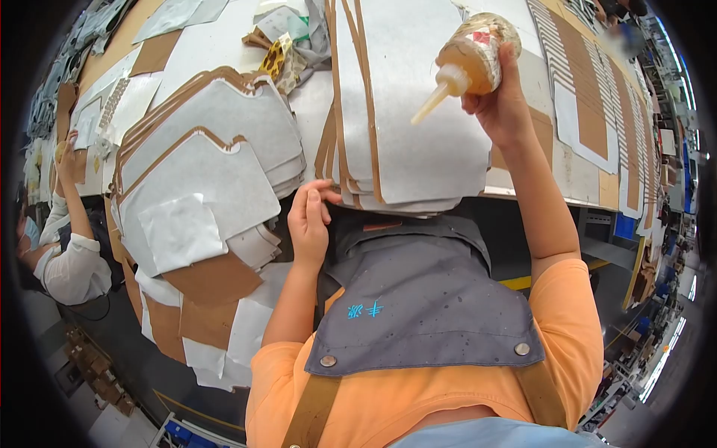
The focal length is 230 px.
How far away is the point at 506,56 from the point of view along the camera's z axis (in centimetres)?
14.2

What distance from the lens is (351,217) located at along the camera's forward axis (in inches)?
18.22

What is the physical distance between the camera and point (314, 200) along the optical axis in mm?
281

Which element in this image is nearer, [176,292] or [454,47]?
[454,47]

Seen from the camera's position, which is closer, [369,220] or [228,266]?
[228,266]

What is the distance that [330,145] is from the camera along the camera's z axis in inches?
12.65

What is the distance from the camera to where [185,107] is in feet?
0.780

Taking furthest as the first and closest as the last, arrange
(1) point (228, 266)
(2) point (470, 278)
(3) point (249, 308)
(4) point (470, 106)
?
(3) point (249, 308)
(1) point (228, 266)
(2) point (470, 278)
(4) point (470, 106)

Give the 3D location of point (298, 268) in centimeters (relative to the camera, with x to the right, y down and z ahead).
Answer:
(-9.1, 7.2, 30.6)

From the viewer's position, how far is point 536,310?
0.637ft

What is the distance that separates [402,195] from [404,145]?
0.225ft

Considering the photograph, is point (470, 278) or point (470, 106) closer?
point (470, 106)

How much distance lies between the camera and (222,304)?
1.233 ft

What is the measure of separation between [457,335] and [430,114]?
10.50 inches

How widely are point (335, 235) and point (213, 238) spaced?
0.230 meters

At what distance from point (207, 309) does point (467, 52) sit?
1.914ft

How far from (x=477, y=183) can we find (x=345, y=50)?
27.6 cm

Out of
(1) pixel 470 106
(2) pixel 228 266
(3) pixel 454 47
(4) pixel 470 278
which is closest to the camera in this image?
(3) pixel 454 47

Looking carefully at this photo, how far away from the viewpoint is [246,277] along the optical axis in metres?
0.354

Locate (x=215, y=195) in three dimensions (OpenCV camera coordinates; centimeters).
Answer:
(-21.5, -3.1, 28.2)

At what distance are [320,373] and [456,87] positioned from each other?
27.4 centimetres

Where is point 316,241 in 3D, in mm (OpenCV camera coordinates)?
(-61, 31, 290)

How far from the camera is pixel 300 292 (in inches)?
12.11
